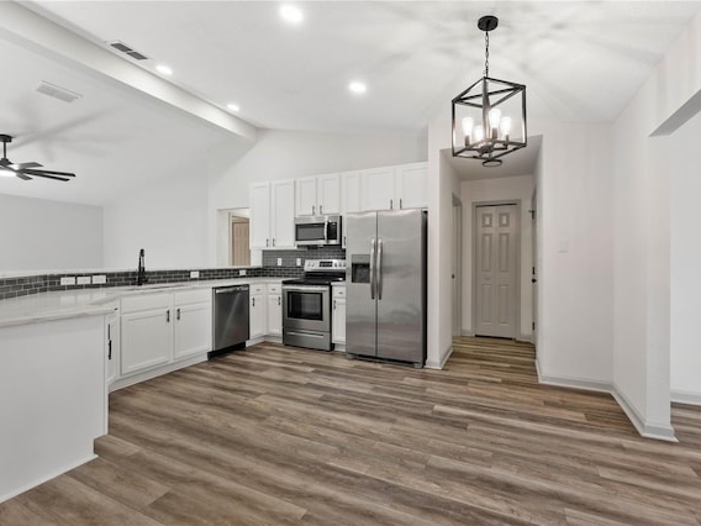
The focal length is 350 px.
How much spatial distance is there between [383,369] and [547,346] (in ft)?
5.52

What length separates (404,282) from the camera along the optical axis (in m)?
3.94

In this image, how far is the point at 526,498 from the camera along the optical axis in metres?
1.78

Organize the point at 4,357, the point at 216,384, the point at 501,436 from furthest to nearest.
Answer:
the point at 216,384 → the point at 501,436 → the point at 4,357

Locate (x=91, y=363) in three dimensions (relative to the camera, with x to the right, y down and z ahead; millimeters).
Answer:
(-1595, 621, 2156)

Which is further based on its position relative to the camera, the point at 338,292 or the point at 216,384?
the point at 338,292

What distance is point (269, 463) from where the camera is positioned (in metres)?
2.09

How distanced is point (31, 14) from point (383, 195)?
3598 mm

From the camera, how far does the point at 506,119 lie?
205cm

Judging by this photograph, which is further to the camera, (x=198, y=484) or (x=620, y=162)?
(x=620, y=162)

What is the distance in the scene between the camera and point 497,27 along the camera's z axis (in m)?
2.17

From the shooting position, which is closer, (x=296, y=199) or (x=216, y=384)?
(x=216, y=384)

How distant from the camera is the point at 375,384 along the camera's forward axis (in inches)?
134

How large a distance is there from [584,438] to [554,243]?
1770mm

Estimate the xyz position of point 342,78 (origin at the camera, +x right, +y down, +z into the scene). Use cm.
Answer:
(-7, -169, 318)

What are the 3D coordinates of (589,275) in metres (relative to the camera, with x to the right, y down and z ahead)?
(2.25, 0.12, 3.25)

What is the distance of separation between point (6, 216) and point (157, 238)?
260cm

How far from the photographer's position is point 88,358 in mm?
2139

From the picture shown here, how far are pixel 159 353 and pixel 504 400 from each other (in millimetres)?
3385

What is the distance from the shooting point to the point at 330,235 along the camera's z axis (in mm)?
4780

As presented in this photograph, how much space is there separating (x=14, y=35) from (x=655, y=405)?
555 centimetres

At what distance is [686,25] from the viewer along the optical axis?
192 centimetres

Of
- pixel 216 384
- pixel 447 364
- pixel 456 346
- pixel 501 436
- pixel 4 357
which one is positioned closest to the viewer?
pixel 4 357
